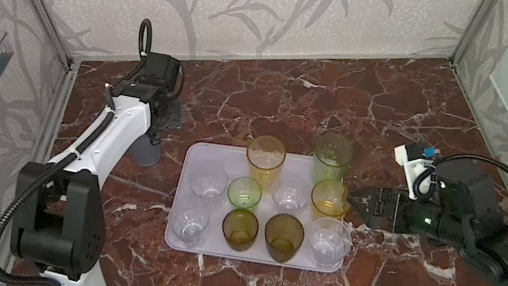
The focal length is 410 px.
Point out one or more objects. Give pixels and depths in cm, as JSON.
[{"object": "clear cup", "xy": [292, 197], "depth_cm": 94.6}, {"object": "clear faceted cup", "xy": [205, 187], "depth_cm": 95.8}, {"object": "clear cup behind blue", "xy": [190, 226], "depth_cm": 90.8}]
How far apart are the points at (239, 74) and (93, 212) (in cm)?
76.2
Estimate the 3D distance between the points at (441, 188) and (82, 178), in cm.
47.4
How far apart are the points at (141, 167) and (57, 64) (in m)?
0.479
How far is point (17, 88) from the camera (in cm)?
104.6
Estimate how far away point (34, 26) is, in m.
1.123
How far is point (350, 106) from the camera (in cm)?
112.9
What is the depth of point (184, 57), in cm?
126.3
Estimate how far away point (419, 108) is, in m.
1.136
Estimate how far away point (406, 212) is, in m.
0.646
